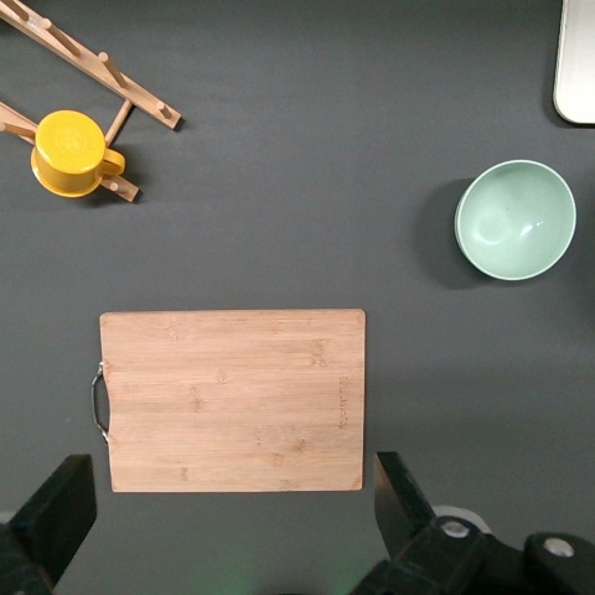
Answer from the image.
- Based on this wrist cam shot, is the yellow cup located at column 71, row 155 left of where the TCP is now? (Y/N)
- Y
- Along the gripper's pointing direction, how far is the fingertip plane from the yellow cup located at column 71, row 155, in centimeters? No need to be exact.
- It's 34 centimeters.
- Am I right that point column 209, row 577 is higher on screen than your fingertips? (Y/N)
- N.
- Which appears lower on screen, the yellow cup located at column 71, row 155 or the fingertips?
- In the photo, the fingertips appear lower than the yellow cup located at column 71, row 155.
